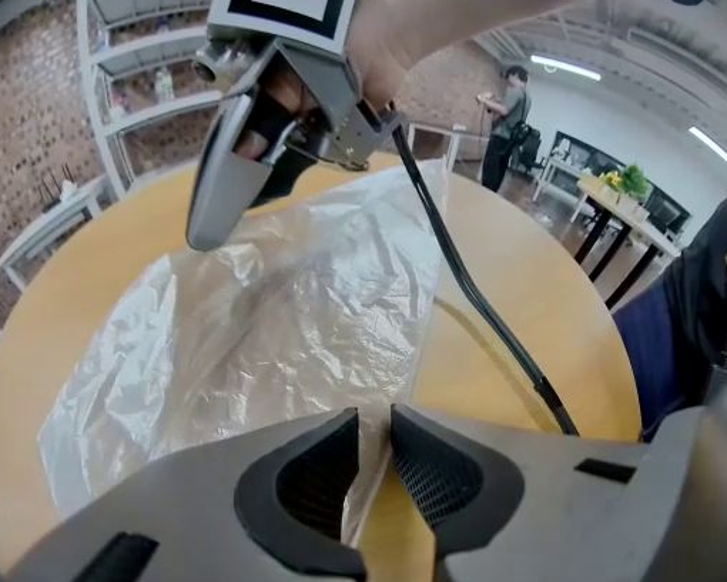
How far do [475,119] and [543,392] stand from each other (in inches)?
187.67

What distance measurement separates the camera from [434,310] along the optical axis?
16.0 cm

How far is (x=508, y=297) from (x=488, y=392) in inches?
3.85

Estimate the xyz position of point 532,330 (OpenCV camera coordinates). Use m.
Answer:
(0.139, 0.032, 0.147)

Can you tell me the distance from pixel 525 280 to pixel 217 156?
0.266 m

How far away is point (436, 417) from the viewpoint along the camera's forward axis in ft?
0.294

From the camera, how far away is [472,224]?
260mm

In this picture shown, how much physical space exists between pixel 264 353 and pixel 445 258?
0.175 m

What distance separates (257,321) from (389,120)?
177mm

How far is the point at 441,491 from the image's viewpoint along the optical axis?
0.206ft

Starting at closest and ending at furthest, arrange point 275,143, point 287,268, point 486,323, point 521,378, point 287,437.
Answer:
point 287,437, point 275,143, point 521,378, point 486,323, point 287,268

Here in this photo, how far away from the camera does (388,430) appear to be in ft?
0.344

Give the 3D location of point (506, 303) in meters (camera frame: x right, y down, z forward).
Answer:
(0.126, 0.010, 0.167)

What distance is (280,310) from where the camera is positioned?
0.154m

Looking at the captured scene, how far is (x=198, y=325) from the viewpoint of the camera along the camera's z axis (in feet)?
0.457

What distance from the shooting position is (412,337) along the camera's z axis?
0.142m

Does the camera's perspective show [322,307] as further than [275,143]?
Yes

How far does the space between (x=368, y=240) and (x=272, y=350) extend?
13.7cm

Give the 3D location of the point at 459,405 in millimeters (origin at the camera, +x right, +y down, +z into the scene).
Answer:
(56, 68, 110)

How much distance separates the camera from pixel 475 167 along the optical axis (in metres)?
3.293

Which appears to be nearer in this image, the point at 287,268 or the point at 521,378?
the point at 521,378

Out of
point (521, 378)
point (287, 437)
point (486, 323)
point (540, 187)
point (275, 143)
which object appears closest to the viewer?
point (287, 437)
